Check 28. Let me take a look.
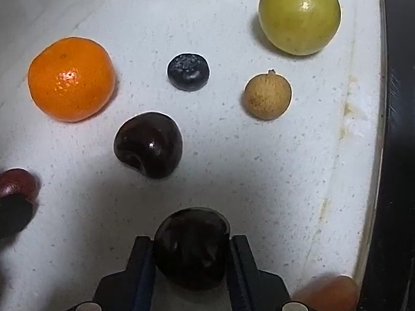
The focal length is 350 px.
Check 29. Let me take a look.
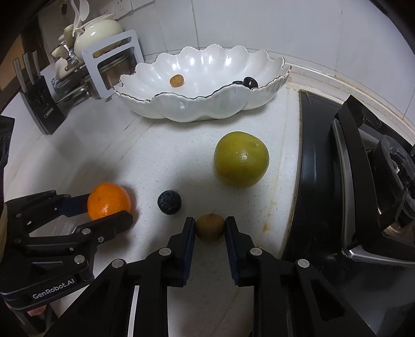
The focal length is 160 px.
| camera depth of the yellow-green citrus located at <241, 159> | 0.12 meters |
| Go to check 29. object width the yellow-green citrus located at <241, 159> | 0.05 meters |
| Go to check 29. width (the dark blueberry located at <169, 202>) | 0.02 meters |
